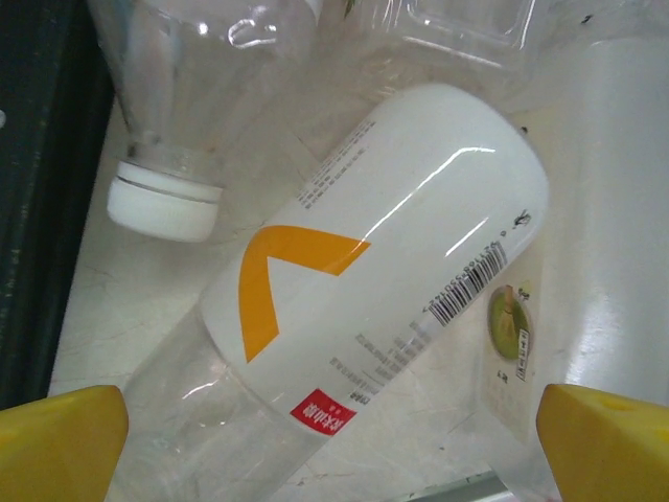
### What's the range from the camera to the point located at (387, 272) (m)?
0.106 m

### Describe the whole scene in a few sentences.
Several empty-looking clear plastic containers lie close together on a pale, scuffed surface, including a bottle with a white wrap marked by an orange angled shape and a barcode, and another bottle with a white cap. A whitish translucent item and a piece with a green oval picture are on the right, with a dark edge along the left. Two yellow gripper fingers reach in from the lower left and lower right.

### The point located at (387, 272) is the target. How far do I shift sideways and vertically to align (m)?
0.014 m to the right, then 0.021 m up

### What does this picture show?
It shows a close view of used-looking plastic bottles and packaging on a light surface, with yellow gripper fingers at the lower edges.

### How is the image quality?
The picture is somewhat dim and soft, with bright glare on the shiny plastic.

